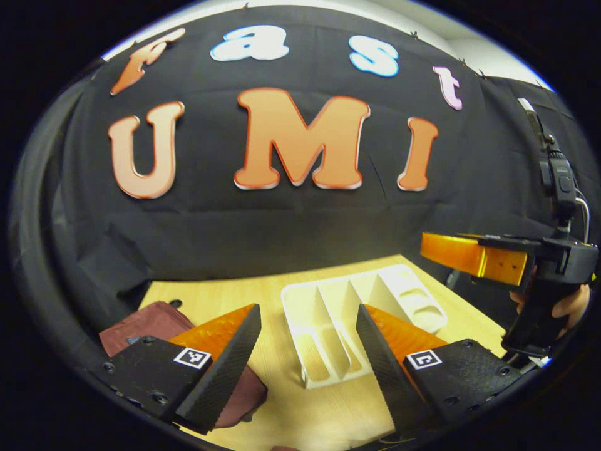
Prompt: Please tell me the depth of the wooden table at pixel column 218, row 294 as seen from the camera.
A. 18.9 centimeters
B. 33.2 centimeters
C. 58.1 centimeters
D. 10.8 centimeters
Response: C. 58.1 centimeters

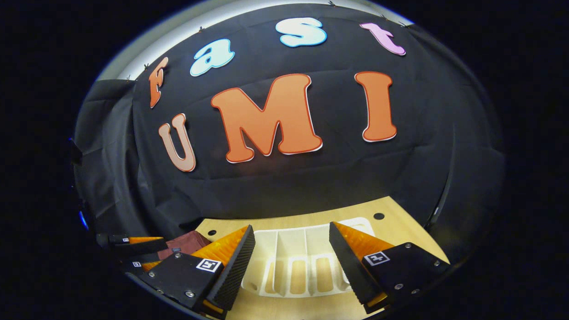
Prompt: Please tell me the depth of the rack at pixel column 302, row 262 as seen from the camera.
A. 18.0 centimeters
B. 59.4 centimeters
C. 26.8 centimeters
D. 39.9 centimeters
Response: D. 39.9 centimeters

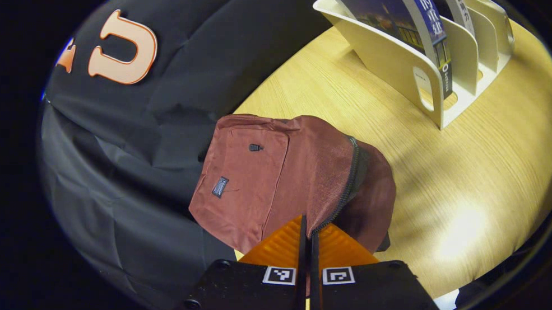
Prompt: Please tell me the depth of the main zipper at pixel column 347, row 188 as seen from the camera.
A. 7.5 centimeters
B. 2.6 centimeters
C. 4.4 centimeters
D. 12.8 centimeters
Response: D. 12.8 centimeters

